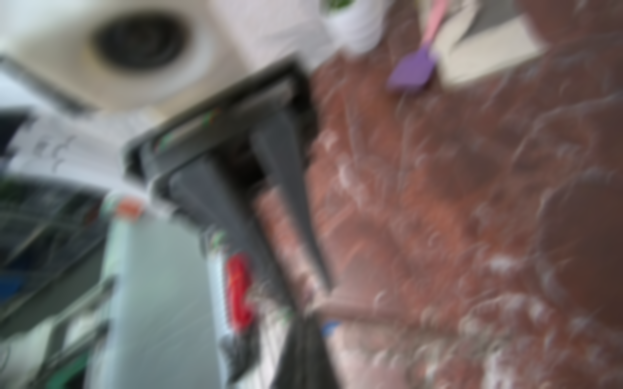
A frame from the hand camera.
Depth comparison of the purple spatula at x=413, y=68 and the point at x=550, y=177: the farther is the purple spatula at x=413, y=68.
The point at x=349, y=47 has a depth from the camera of fifty centimetres.
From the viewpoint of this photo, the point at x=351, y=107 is forty-eight centimetres away.
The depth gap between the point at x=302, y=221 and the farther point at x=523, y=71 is twenty-four centimetres.
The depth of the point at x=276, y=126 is ten centimetres.
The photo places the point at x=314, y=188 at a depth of forty-five centimetres.
